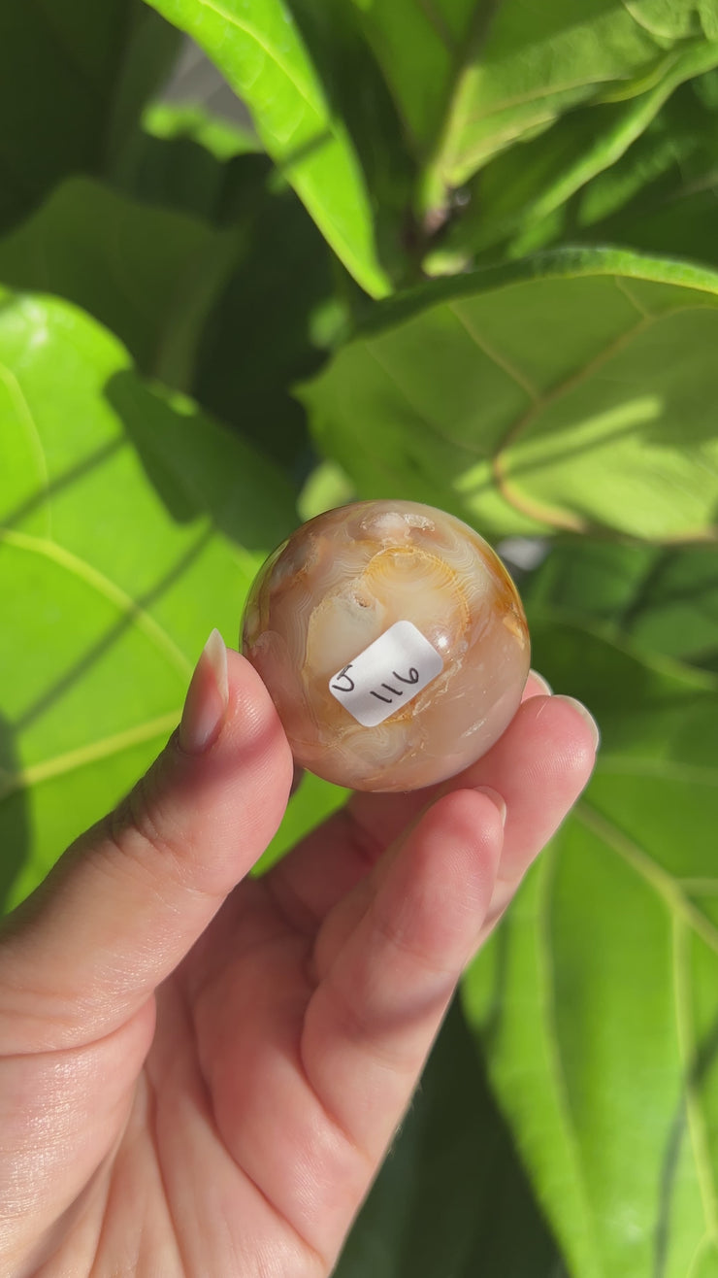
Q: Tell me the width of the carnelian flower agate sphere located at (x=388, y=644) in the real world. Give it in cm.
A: Just about 4 cm.
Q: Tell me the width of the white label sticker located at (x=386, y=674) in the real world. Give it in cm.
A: Just about 1 cm.
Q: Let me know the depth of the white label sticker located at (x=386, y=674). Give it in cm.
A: The depth is 18 cm.
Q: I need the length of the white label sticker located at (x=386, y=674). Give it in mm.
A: around 15 mm
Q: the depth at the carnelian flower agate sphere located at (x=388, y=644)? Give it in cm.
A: It's 18 cm away.
